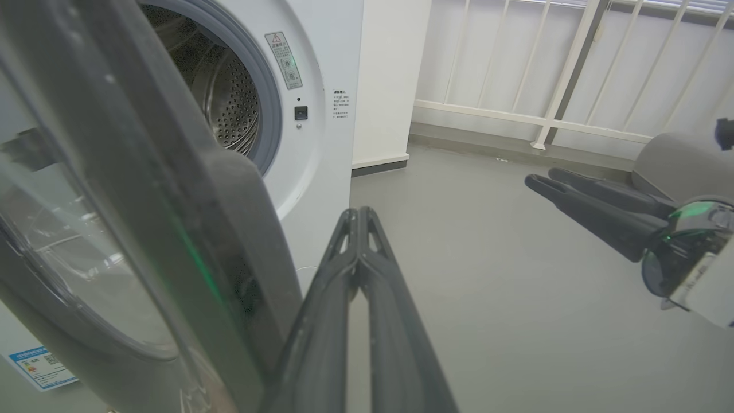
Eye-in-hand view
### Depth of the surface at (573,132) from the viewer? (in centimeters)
Approx. 179.2 centimeters

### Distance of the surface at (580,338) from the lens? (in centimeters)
Approx. 69.9 centimeters

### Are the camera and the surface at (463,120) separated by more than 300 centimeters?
No

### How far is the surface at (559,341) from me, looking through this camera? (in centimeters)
Approx. 68.5 centimeters

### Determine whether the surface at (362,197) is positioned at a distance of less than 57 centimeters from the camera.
No

